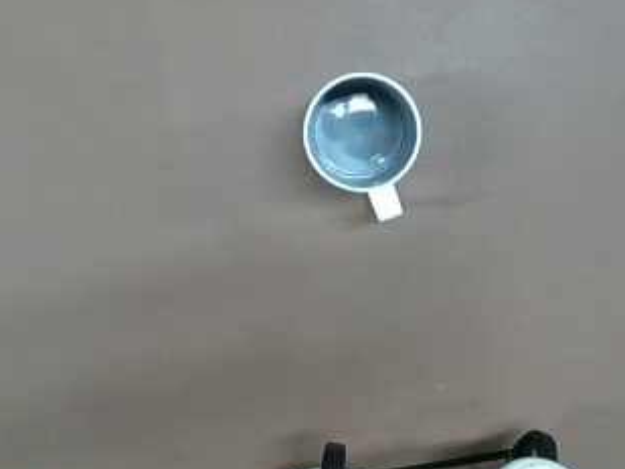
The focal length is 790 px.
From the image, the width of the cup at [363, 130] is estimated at 9.2 cm.
